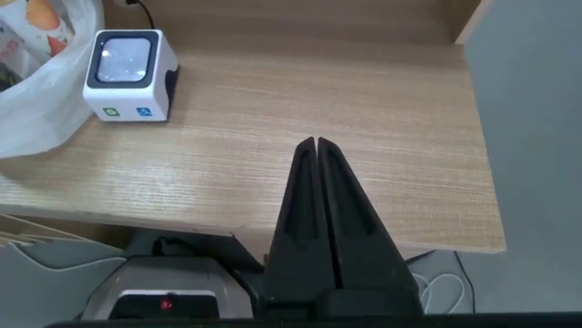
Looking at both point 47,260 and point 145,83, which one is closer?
point 145,83

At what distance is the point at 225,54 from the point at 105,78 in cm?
16.3

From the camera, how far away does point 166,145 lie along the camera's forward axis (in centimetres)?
37.8

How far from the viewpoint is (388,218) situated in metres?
0.360

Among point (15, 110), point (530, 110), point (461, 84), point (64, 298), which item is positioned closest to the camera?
point (15, 110)

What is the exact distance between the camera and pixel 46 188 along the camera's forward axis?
0.353m

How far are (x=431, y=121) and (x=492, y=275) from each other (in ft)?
2.754

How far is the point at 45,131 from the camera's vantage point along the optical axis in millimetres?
363

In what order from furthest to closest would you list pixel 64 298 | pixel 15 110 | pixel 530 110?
pixel 530 110
pixel 64 298
pixel 15 110

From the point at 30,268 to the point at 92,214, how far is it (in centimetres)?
89.6

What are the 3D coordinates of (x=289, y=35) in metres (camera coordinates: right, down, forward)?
(-0.001, -0.194, 0.459)

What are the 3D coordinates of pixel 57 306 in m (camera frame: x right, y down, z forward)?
(-0.719, 0.449, 0.909)

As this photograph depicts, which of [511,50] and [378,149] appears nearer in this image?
[378,149]

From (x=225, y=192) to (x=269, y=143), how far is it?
8.4 cm

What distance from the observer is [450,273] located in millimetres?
949

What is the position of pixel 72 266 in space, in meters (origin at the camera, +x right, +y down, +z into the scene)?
(-0.703, 0.338, 0.948)

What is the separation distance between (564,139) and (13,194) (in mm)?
1657

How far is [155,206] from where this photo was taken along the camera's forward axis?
348mm

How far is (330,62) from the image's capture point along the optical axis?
1.451 feet

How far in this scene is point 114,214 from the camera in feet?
1.131

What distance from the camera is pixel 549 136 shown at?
118.6cm

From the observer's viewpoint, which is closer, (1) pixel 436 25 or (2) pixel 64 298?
(1) pixel 436 25

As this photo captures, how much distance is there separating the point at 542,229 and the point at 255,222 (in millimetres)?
1157
